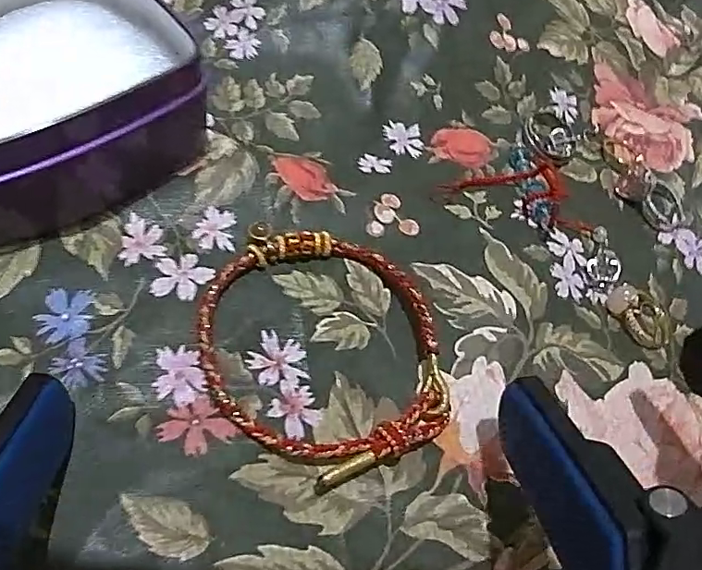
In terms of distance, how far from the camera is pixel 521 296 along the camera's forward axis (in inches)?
6.12

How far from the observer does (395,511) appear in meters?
0.12

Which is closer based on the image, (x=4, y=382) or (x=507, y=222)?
(x=4, y=382)

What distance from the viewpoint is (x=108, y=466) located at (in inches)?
4.10

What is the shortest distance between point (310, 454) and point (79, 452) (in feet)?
0.16

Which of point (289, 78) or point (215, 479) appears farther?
point (289, 78)

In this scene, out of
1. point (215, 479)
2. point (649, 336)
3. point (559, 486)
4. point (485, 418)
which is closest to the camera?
point (559, 486)

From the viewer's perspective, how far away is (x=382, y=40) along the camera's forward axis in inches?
7.50

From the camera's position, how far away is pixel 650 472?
0.439ft

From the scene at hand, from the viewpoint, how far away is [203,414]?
11.9cm

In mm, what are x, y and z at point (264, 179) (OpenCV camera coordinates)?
(-24, -29, 156)

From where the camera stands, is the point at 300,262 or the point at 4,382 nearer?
the point at 4,382

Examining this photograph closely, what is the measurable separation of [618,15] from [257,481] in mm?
253

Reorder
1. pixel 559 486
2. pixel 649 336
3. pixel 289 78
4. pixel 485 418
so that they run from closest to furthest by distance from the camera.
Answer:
pixel 559 486 < pixel 485 418 < pixel 649 336 < pixel 289 78

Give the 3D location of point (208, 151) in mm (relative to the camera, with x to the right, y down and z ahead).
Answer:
(-41, -39, 158)

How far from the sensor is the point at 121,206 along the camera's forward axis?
14.3 centimetres

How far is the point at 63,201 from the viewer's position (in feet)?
0.42

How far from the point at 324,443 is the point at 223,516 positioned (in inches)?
1.10

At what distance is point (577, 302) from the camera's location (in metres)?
0.16

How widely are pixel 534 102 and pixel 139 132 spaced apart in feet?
0.49

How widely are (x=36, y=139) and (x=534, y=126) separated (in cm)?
17.0

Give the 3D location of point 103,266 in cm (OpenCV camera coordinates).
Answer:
(-6.1, -0.4, 13.2)
